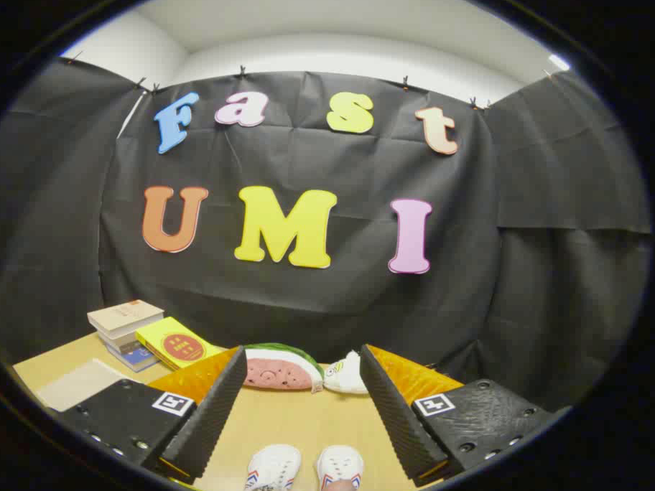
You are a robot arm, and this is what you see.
estimated depth of the point at (299,316) (m):
0.800
the point at (233,304) depth estimate (m):
0.792
the point at (161,124) depth from viewpoint (m):
0.782
the point at (180,275) → the point at (233,304) length (m):
0.262
the point at (180,275) depth (from camera) (m):
0.788
the point at (161,124) / the point at (426,304) distance (m):
1.555
the point at (299,316) / the point at (276,155) distance (m):
0.709
estimated depth of the point at (276,155) (m):
0.827
